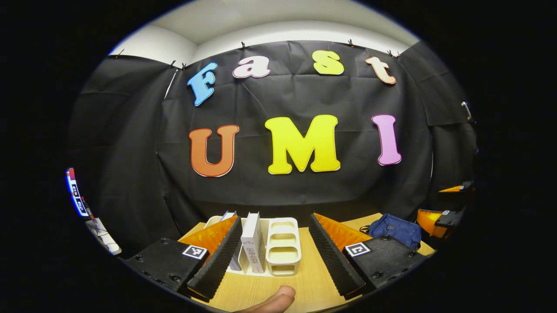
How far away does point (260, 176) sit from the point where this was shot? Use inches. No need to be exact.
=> 23 inches.
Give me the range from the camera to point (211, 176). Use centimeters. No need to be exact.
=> 60 centimeters.
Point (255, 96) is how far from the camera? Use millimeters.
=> 596 millimeters.
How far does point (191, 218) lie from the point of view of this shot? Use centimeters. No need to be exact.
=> 61 centimeters.
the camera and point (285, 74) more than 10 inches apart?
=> Yes.
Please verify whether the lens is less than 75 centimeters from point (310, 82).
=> Yes.
